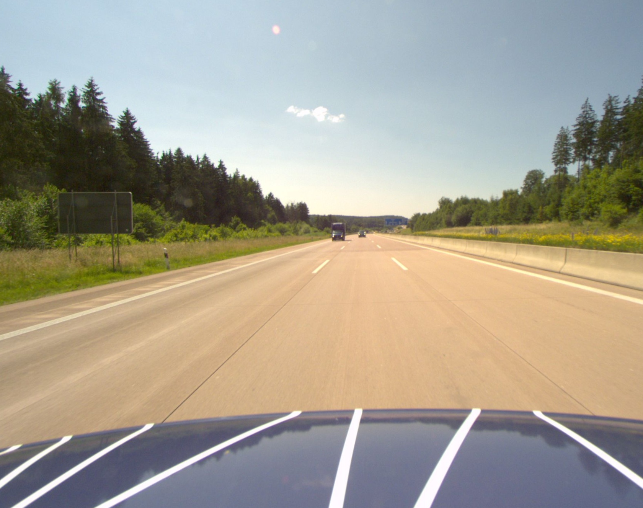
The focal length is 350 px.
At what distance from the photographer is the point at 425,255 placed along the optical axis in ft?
68.8

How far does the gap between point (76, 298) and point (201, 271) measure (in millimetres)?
6143

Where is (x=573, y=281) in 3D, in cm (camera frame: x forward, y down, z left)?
(943, 82, -738)

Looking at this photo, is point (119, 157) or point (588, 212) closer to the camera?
point (588, 212)

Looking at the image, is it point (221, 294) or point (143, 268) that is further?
point (143, 268)

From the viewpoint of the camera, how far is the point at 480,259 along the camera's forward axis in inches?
666

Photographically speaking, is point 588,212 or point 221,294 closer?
point 221,294

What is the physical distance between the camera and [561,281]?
964cm

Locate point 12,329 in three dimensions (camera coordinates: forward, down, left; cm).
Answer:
(744, 140, 580)

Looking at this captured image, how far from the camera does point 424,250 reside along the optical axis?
25.2 meters

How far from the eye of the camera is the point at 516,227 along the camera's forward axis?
220 feet

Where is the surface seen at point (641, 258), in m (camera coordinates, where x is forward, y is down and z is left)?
(7.42, 0.13, -7.56)

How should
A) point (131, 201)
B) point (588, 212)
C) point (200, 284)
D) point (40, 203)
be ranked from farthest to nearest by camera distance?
point (588, 212), point (40, 203), point (131, 201), point (200, 284)

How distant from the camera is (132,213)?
56.1 ft

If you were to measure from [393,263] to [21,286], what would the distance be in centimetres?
1394

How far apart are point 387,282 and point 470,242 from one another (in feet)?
37.4

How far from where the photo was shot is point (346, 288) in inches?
397

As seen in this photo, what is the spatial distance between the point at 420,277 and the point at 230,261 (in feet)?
44.9

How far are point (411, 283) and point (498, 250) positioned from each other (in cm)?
783

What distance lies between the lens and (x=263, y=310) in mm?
7828

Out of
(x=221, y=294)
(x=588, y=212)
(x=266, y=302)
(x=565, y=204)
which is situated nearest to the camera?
(x=266, y=302)

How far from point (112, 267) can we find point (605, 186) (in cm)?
6246

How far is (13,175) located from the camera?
42462 mm
